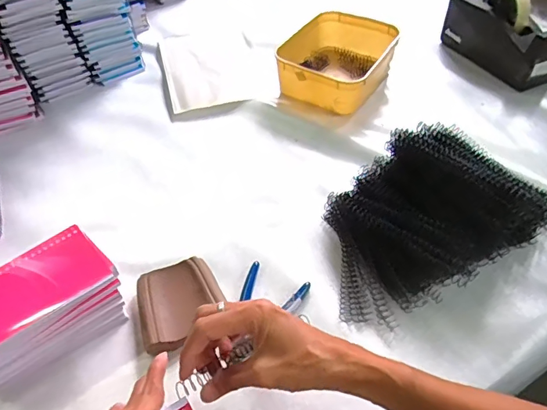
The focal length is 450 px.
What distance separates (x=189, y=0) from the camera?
1054mm

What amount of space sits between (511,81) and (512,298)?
437 mm

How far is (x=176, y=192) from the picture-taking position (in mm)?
617

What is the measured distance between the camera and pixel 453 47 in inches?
32.75

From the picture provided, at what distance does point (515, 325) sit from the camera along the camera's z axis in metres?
0.447

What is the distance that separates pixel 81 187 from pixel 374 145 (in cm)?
41.7

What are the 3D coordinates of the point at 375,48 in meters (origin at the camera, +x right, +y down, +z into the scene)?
(0.185, -0.283, 0.804)

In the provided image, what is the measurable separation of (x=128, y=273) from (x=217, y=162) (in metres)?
0.219

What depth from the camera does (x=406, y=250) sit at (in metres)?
0.461

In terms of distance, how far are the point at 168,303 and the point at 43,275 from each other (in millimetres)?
122

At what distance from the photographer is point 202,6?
103.0cm

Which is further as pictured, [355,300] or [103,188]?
[103,188]

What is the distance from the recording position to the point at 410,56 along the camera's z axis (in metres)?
0.876

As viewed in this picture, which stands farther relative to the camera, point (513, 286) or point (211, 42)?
point (211, 42)

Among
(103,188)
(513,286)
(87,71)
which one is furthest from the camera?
(87,71)

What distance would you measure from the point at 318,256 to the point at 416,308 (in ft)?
0.401

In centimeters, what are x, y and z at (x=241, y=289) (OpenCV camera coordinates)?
(-3.4, 9.1, 48.0)

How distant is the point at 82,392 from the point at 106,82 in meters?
0.571

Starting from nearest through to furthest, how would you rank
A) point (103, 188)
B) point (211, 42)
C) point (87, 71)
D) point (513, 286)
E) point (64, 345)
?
point (64, 345) → point (513, 286) → point (103, 188) → point (87, 71) → point (211, 42)

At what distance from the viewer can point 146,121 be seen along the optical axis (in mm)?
720

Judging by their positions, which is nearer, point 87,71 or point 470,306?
point 470,306

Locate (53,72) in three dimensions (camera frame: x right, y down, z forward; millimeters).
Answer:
(-368, -221, 746)

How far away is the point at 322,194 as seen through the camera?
593 millimetres
